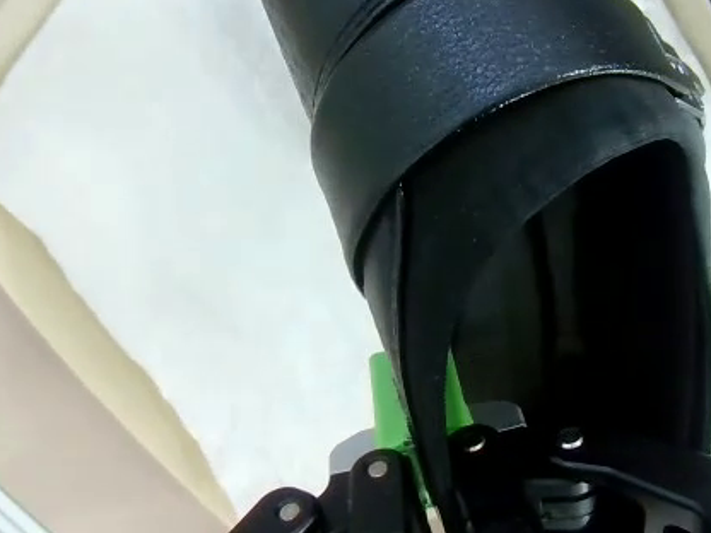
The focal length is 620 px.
range to the shoe at pixel x=481, y=58	88 mm
the spot at x=173, y=412 distance from viewpoint	415 mm
closer one (the spot at x=306, y=392, the spot at x=465, y=258)	the spot at x=465, y=258
the spot at x=60, y=506 range from camera	460 mm
distance from camera to the spot at x=457, y=292	95 mm
depth of the spot at x=441, y=506	103 mm
